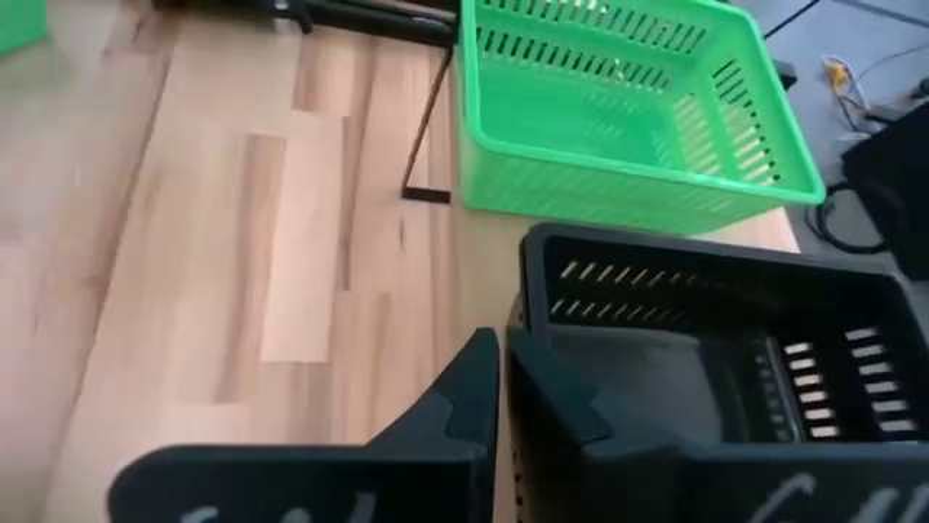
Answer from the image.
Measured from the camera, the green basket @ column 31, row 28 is 12.7in away.
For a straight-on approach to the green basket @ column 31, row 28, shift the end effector 12.1in left and 3.7in up.
